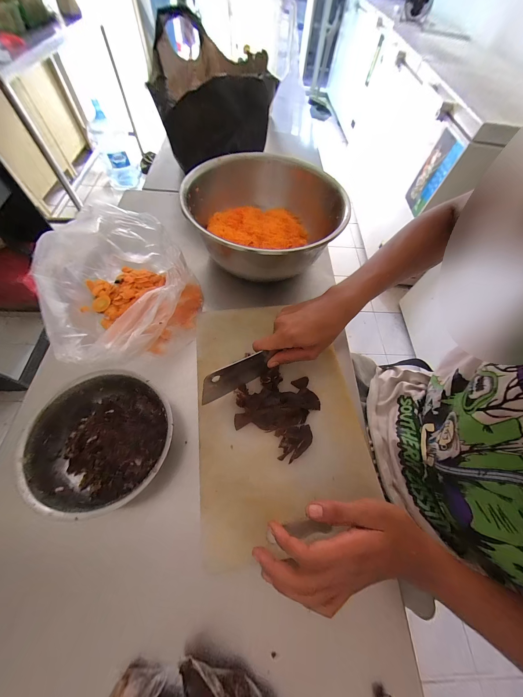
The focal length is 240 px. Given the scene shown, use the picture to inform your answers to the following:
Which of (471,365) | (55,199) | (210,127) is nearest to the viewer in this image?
(471,365)

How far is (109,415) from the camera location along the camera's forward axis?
326 millimetres

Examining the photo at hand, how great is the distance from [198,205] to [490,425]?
55.9 cm

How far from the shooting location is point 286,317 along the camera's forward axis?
12.74 inches

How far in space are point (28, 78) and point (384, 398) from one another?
236.2 centimetres

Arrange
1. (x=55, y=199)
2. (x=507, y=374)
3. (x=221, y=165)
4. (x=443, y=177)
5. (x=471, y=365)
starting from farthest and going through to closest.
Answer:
1. (x=55, y=199)
2. (x=443, y=177)
3. (x=221, y=165)
4. (x=471, y=365)
5. (x=507, y=374)

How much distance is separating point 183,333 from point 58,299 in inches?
6.83

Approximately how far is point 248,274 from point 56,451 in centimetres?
38.3

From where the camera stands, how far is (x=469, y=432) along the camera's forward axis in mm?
259

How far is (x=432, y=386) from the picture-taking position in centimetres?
37.9

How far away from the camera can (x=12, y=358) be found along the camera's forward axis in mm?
1228

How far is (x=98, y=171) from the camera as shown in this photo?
1.702 meters

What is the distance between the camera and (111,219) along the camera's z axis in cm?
38.3

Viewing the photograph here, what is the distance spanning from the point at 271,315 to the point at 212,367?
139 mm

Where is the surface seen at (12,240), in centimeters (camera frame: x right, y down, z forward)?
(-116.7, -50.5, 110.3)

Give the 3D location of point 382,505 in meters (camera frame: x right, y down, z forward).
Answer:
(0.131, 0.170, 0.256)

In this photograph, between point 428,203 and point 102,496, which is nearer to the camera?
point 102,496

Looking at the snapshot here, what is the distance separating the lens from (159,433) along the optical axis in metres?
0.312

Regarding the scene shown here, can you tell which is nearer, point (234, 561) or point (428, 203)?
point (234, 561)

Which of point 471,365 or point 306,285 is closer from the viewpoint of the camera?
point 471,365

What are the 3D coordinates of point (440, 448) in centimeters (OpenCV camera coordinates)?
(22.7, 12.7, 29.9)

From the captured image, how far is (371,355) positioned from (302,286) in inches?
38.97

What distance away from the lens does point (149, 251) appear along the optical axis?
16.57 inches
